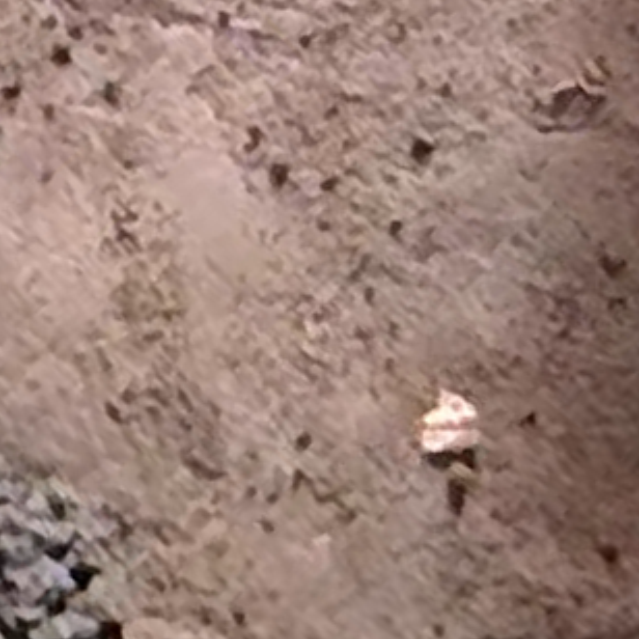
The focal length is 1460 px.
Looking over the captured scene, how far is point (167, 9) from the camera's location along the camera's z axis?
623 millimetres

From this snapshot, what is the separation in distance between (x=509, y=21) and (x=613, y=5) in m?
0.046

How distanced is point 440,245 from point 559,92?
0.278 feet

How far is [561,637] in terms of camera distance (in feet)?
1.812

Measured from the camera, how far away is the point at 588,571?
558mm

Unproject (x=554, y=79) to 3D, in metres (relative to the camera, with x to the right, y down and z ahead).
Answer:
(0.100, -0.101, 0.611)

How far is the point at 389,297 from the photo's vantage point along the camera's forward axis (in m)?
0.590

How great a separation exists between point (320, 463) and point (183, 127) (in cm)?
15.2

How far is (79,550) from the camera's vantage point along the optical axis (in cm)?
53.7

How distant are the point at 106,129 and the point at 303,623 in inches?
8.44

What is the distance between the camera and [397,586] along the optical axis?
55.9 centimetres

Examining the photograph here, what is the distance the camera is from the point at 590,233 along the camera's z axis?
595 millimetres

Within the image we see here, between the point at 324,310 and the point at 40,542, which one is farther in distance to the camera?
the point at 324,310

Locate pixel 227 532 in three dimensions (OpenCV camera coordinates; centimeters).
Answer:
(-3.5, 8.0, 56.3)

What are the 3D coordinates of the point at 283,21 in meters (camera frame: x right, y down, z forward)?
(-0.016, -0.128, 0.623)

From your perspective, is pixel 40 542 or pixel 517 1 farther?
pixel 517 1

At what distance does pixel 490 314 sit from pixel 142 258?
0.142m

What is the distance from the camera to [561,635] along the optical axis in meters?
0.553

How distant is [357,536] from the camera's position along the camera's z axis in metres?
0.564

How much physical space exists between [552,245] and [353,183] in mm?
86
